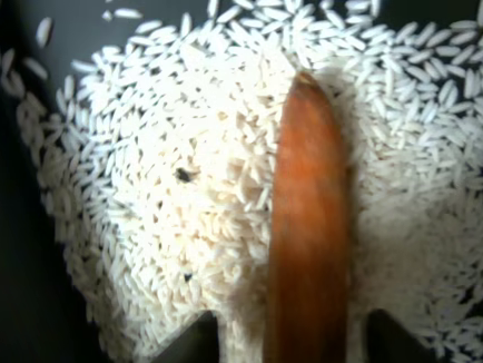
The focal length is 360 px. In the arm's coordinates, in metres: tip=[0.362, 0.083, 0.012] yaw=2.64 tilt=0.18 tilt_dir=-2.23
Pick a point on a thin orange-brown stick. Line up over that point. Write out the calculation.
Thin orange-brown stick: pixel (311, 245)
Spot straight below the gripper: (286, 328)
Gap right in the picture ≈ 0.006 m
Gap up in the picture ≈ 0.025 m
Picture right, in the arm's axes = (cos(yaw), sin(yaw)) = (cos(2.64), sin(2.64)) = (-0.877, 0.481)
Picture up, in the arm's axes = (-sin(yaw), cos(yaw)) = (-0.481, -0.877)
Move = gap right · picture right + gap up · picture up = 0.006 · (-0.877, 0.481) + 0.025 · (-0.481, -0.877) = (-0.017, -0.019) m
New position = tip + move = (0.362, 0.083) + (-0.017, -0.019) = (0.345, 0.064) m
Length of the move = √((-0.017)² + (-0.019)²) = 0.025 m
Lined up already (within 0.02 m)? 0.025 ≥ 0.02, so no
